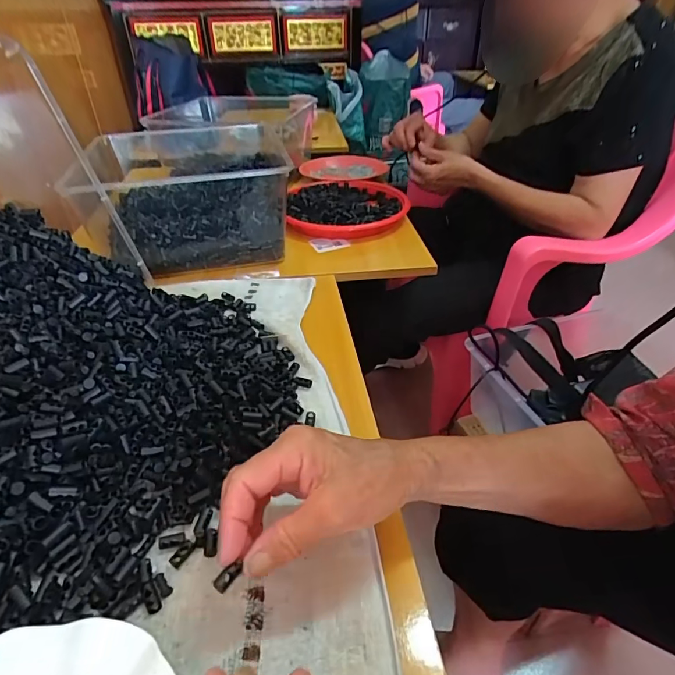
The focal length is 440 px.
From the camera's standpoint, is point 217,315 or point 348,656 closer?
point 348,656

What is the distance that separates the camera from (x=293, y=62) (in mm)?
2041

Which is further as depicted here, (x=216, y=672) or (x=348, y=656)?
(x=348, y=656)

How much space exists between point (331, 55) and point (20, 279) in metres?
1.924

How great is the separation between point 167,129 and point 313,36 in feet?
4.765

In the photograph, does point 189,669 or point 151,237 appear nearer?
point 189,669

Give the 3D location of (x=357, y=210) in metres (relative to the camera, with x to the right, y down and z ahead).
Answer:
(0.035, -0.223, 0.773)

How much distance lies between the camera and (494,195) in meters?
0.817

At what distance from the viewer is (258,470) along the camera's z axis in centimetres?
26.5

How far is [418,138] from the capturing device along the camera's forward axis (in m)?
0.829

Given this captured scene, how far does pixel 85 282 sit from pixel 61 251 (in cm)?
5.0

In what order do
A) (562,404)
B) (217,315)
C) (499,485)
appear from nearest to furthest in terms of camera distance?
(499,485)
(217,315)
(562,404)

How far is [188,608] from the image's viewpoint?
0.293 metres

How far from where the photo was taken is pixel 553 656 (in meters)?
0.643

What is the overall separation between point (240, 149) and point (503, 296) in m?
0.910

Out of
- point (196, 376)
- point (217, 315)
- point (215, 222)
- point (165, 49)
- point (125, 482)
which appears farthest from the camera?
point (165, 49)

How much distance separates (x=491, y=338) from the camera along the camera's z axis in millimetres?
740

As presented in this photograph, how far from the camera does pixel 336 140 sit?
1.680m

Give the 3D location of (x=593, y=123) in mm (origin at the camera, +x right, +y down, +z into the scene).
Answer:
(414, -346, 712)

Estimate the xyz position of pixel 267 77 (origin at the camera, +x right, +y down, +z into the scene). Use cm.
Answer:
(-30.4, -114.0, 193.1)

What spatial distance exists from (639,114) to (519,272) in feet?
0.966

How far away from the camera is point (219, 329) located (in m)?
0.510

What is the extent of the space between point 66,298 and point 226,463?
0.240 meters
